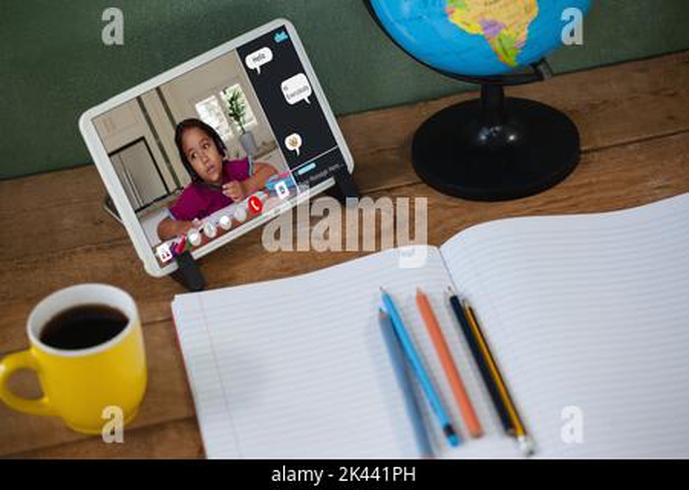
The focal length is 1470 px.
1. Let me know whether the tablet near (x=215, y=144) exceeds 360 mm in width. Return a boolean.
false
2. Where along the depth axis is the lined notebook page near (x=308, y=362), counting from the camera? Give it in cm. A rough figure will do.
125 cm
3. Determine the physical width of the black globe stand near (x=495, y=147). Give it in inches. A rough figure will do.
6 in
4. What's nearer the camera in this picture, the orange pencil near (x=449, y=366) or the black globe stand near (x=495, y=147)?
the orange pencil
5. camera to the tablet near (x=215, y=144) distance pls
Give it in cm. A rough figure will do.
137 cm
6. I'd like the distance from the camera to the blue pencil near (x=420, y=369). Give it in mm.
1217 mm
